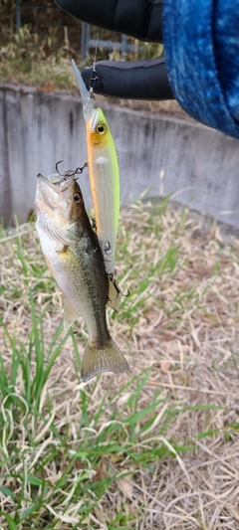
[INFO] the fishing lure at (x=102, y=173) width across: 2 centimetres
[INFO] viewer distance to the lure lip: 43 centimetres
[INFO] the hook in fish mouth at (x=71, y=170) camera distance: 46 centimetres
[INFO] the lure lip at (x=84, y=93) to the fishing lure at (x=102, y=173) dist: 5 centimetres
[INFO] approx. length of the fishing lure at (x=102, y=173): 14 centimetres
